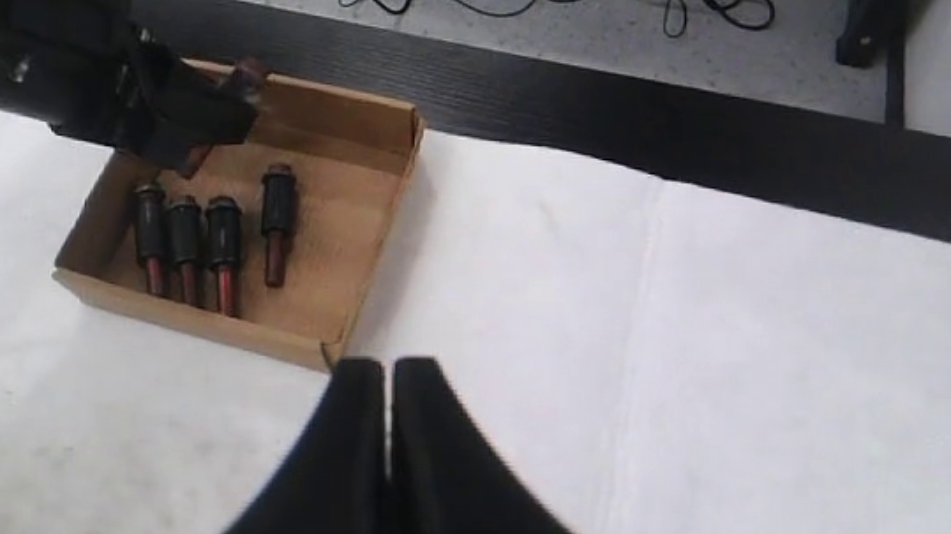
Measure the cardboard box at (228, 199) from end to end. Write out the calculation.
True size ≈ 16.3 cm
Edge pixels: (107, 165), (384, 243)
Size in pixels = √((384 - 107)² + (243 - 165)²) = 288 px
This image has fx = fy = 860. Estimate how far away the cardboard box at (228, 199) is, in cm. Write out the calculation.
Depth = focal length × true size / size in pixels = 860 × 16.3 / 288 = 48.7 cm
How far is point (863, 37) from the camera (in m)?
1.389
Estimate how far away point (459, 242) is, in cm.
48.7
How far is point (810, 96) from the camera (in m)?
1.394
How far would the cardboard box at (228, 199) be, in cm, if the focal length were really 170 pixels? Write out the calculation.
Depth = focal length × true size / size in pixels = 170 × 16.3 / 288 = 9.6 cm
